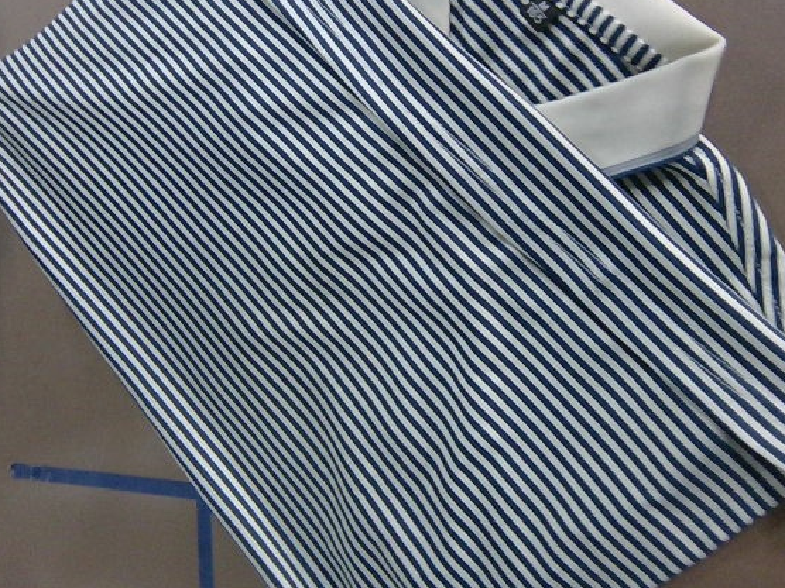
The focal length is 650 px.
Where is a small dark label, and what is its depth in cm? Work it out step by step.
Position in the image: (540, 11)
Endpoints: (525, 3), (552, 22)
Size in pixels = √((552 - 525)² + (22 - 3)²) = 33 px
Physical size ≈ 1.6 cm
Depth = focal length × physical size / size in pixels = 650 × 1.6 / 33 = 31.5 cm
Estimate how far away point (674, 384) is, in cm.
27.3
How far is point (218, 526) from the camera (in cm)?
36.7
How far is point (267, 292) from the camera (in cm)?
34.3
